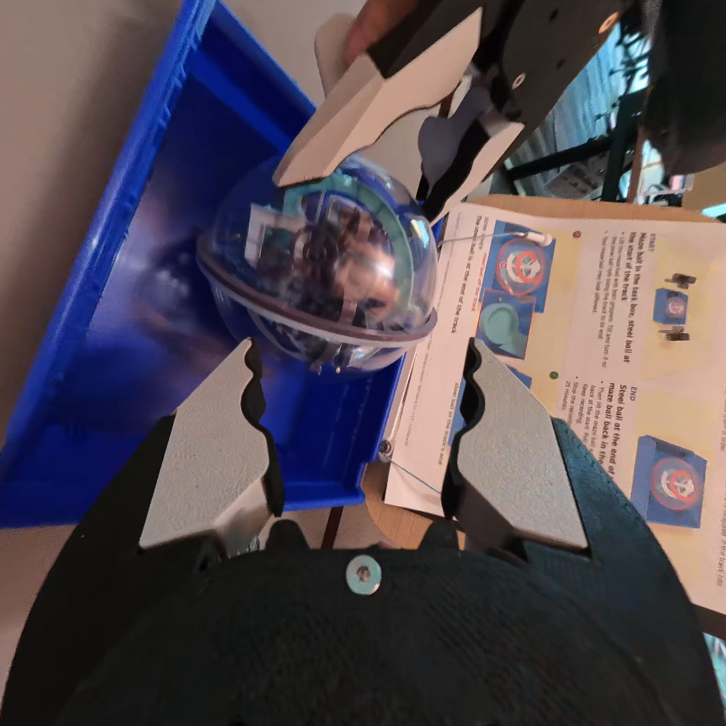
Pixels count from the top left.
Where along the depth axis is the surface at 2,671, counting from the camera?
0.189 meters

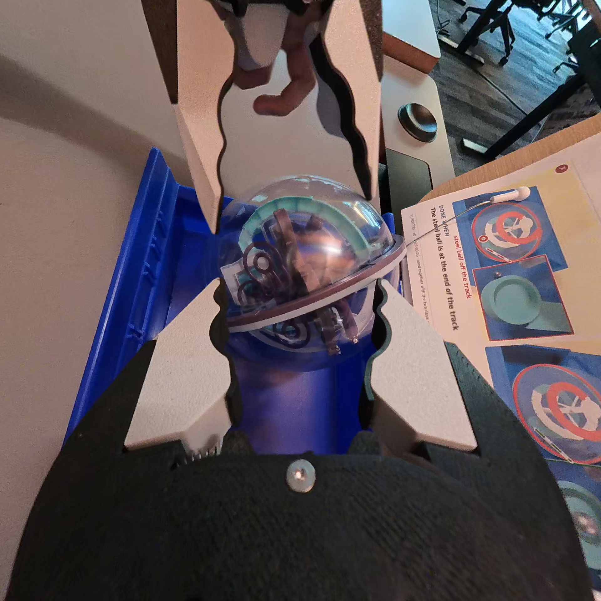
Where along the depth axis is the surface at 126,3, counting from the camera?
0.351 meters

